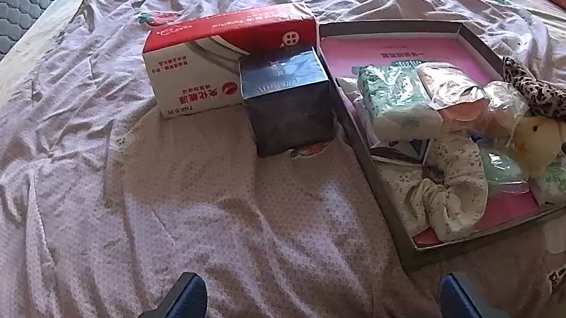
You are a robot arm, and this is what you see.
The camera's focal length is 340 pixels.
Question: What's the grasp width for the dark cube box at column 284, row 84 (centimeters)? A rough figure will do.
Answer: Approximately 7 cm.

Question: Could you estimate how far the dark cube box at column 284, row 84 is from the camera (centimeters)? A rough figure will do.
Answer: Estimated at 26 cm.

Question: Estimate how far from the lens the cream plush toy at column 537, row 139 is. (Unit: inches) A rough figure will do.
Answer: The depth is 10 in.

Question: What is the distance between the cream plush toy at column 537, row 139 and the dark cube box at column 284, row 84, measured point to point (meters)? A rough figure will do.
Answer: They're about 0.22 m apart.

